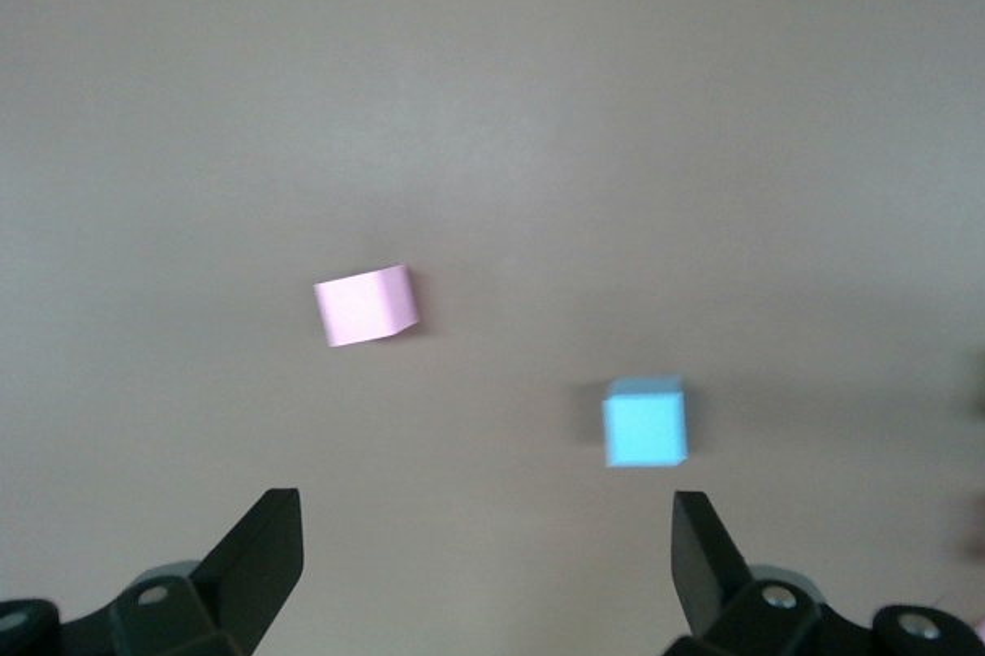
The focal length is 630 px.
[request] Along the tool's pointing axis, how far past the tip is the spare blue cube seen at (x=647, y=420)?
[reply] About 14.4 in
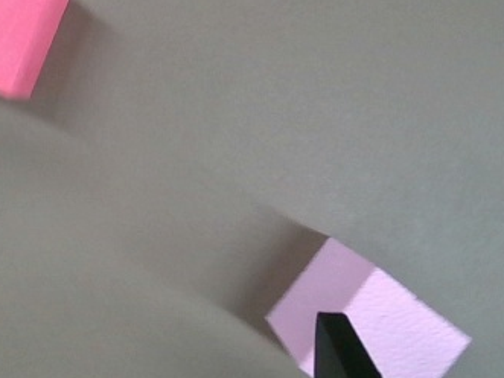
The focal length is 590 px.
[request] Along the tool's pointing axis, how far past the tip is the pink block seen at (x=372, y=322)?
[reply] About 4.3 in
